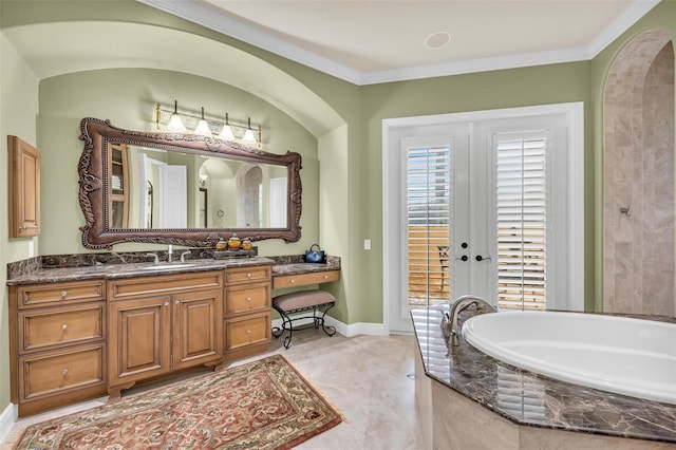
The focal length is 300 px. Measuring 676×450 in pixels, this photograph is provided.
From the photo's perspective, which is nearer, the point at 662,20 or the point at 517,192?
the point at 662,20

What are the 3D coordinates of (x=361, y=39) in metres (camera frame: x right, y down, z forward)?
(0.22, -1.68, 2.68)

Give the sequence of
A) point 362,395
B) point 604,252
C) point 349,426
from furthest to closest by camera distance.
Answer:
1. point 604,252
2. point 362,395
3. point 349,426

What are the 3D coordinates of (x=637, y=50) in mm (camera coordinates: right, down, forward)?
(2432, -1420, 2398)

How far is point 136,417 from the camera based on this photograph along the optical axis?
189 centimetres

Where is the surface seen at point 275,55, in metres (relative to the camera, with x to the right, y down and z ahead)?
(-0.59, -1.59, 2.77)

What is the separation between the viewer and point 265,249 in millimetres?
3432

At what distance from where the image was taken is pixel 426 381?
153 cm

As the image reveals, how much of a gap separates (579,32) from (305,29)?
7.81 ft

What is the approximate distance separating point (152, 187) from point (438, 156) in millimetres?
2876

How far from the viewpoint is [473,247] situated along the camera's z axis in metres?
3.07

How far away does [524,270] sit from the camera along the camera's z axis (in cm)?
291

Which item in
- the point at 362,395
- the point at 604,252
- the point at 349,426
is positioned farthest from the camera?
the point at 604,252

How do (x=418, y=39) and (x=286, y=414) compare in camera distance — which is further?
(x=418, y=39)

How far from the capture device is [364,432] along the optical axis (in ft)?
5.85

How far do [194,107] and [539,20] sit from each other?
3.20m

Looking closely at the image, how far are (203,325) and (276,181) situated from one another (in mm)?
1769

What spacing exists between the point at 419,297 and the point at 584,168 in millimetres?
1994

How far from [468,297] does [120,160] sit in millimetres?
3011

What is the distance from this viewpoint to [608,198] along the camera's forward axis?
2623mm

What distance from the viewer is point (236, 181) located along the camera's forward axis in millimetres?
3252

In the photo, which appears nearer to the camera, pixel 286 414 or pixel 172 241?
pixel 286 414

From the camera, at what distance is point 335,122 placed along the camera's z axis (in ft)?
11.2
